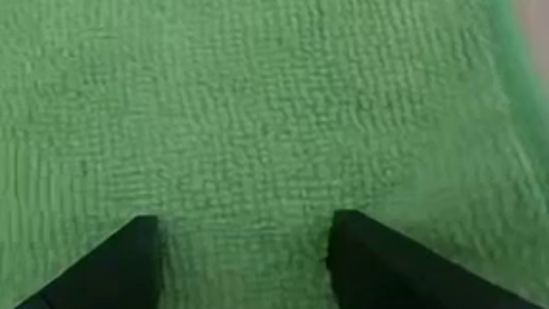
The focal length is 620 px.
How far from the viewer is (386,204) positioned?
0.360 ft

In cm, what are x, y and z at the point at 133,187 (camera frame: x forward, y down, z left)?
(10.7, 0.6, 2.5)

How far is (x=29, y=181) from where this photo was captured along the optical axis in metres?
0.105

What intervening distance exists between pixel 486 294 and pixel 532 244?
0.114 feet

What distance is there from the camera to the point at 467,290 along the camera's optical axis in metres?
0.078

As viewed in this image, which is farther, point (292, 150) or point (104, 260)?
point (292, 150)

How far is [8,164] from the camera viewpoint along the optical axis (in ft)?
0.346

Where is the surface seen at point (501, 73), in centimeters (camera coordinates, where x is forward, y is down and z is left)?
(11.5, -1.4, -3.9)

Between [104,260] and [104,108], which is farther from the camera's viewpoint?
[104,108]

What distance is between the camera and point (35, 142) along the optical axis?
107mm

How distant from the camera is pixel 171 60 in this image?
0.113m

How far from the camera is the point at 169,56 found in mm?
113

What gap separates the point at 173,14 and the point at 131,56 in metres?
0.011

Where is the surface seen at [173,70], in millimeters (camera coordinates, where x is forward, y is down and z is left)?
(112, -15, 19)

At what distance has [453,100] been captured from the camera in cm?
11.3

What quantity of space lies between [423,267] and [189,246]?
3.9 cm

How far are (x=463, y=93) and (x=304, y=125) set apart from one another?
28 millimetres

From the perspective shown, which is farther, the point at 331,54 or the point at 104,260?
the point at 331,54

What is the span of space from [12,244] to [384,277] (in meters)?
0.061

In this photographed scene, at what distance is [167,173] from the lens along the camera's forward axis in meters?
0.108
